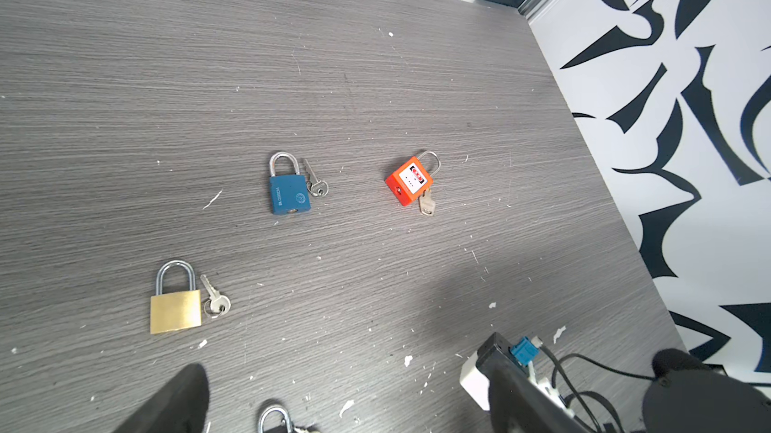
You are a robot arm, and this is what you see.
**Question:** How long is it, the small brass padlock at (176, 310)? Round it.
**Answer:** Maybe 5 centimeters.

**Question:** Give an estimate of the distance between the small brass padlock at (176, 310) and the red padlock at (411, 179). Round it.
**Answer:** ~27 centimeters

